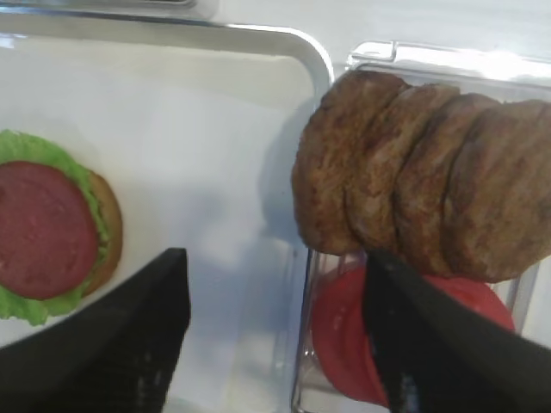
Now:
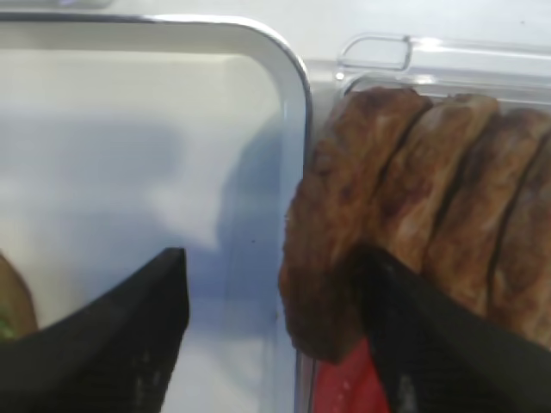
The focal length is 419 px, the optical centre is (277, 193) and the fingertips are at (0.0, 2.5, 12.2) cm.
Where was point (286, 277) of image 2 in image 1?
[296, 172]
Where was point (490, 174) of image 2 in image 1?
[441, 127]
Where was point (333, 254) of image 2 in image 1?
[326, 157]
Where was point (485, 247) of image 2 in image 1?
[435, 176]
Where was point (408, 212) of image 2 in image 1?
[382, 146]
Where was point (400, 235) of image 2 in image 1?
[375, 159]
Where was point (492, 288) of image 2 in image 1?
[443, 212]
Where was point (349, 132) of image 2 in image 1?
[345, 87]
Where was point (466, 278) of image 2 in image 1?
[420, 197]
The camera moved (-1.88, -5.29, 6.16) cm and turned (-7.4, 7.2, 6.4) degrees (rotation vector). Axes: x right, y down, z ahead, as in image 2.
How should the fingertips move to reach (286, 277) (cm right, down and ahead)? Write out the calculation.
In image 1: (296, 172)
Lens distortion: small
Corrected for the turn = (296, 172) rotated by (7.4, -7.2, -6.4) degrees = (238, 118)
Disparity in y = 118 - 277 = -159 px
Pixels from centre = 118 - 193 = -75 px
Depth = (focal length * move down - pixels from centre * move ahead) / disparity = (419 * (-5.29) - (-75) * 6.16) / (-159) = (-2216.51 - (-462)) / (-159) = -1754.51 / (-159) = 11.0 cm
Right of the camera = (x - centre x) * depth / focal length = (286 - 277) * 11.0 / 419 = 0.2 cm
Down from the camera = (y - centre y) * depth / focal length = (277 - 193) * 11.0 / 419 = 2.2 cm
From the fingertips = (right, down, depth) - fingertips = (0.2, 2.2, 11.0) - (0.0, 2.5, 12.2) = (0.2, -0.3, -1.2) cm
Is that point where the fingertips would close? yes
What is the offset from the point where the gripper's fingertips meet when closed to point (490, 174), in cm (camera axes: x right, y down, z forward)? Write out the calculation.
In image 1: (441, 127)
Lens distortion: small
Corrected for the turn = (441, 127) rotated by (7.4, -7.2, -6.4) degrees = (376, 59)
Disparity in y = 59 - 174 = -115 px
Pixels from centre = 59 - 193 = -134 px
Depth = (focal length * move down - pixels from centre * move ahead) / disparity = (419 * (-5.29) - (-134) * 6.16) / (-115) = (-2216.51 - (-825.44)) / (-115) = -1391.07 / (-115) = 12.1 cm
Right of the camera = (x - centre x) * depth / focal length = (490 - 277) * 12.1 / 419 = 6.2 cm
Down from the camera = (y - centre y) * depth / focal length = (174 - 193) * 12.1 / 419 = -0.5 cm
From the fingertips = (right, down, depth) - fingertips = (6.2, -0.5, 12.1) - (0.0, 2.5, 12.2) = (6.2, -3.0, -0.1) cm
Is that point where the fingertips would close? no
